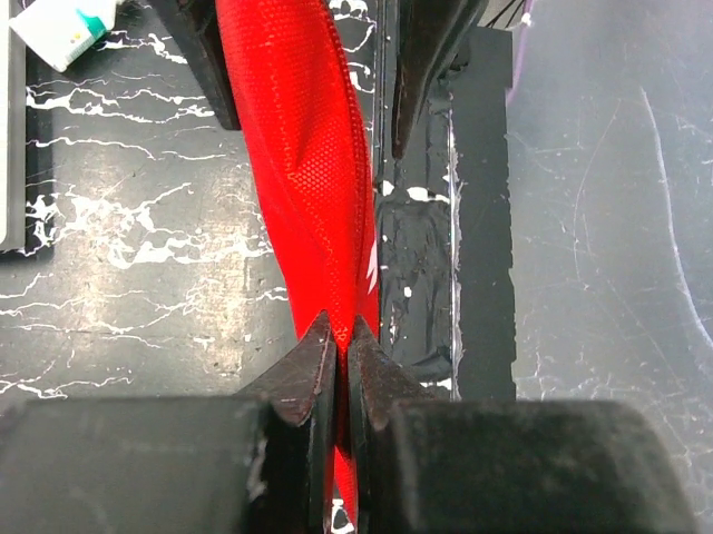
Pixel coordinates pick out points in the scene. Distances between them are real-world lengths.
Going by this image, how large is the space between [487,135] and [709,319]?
0.879 ft

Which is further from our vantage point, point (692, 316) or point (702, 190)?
point (702, 190)

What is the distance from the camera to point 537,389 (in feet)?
1.211

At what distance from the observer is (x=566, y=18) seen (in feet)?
1.462

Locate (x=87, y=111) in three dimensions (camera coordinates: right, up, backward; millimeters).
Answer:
(-226, 138, -375)

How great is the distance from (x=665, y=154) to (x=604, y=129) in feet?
0.221

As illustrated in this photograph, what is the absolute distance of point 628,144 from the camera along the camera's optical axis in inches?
16.77

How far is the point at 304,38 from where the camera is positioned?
0.086 m

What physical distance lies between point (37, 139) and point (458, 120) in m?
0.371

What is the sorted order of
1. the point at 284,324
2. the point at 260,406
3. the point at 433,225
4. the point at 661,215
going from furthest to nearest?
1. the point at 661,215
2. the point at 433,225
3. the point at 284,324
4. the point at 260,406

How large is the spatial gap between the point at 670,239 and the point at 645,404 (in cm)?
15.8

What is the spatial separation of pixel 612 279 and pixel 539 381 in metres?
0.119

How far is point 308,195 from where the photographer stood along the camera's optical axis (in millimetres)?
94

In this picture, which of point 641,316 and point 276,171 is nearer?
point 276,171

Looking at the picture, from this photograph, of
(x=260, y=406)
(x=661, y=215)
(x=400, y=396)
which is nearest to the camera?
(x=260, y=406)

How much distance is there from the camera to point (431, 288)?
37.7cm

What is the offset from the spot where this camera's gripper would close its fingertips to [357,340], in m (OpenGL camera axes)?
(0.004, 0.000, 0.033)

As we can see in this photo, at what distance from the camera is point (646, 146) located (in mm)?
428

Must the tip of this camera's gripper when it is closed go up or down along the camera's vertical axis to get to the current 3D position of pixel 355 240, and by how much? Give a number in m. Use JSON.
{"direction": "up", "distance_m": 0.026}

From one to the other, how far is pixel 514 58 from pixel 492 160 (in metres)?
0.115

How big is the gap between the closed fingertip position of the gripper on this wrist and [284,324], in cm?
21.6

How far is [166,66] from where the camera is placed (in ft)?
1.279

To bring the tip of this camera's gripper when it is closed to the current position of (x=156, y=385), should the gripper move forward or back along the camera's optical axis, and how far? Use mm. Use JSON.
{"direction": "forward", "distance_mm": 189}

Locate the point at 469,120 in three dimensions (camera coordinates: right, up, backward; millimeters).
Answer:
(114, 141, -410)

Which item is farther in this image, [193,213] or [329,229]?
[193,213]

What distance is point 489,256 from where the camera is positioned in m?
0.386

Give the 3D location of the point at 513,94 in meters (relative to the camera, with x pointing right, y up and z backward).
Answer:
(0.160, 0.171, -0.421)
